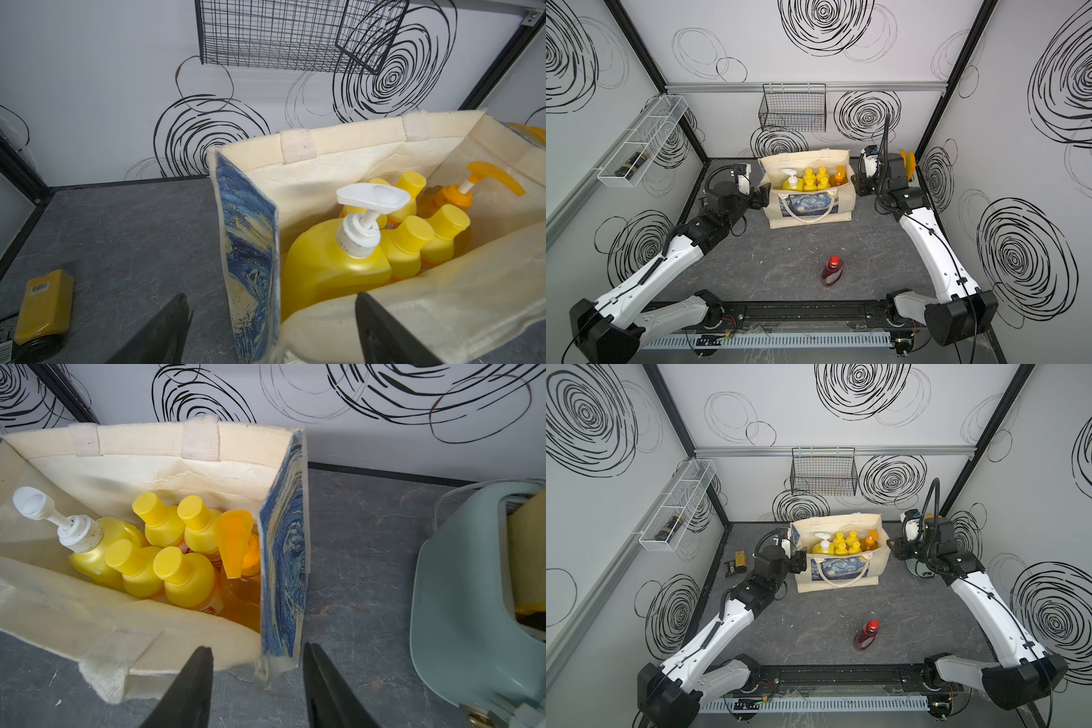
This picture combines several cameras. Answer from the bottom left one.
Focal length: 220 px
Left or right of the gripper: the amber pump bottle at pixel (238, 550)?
Left
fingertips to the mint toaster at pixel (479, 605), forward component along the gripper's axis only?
9.7cm
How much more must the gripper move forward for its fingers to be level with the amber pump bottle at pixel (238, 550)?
7.7cm
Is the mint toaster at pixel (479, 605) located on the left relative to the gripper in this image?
No
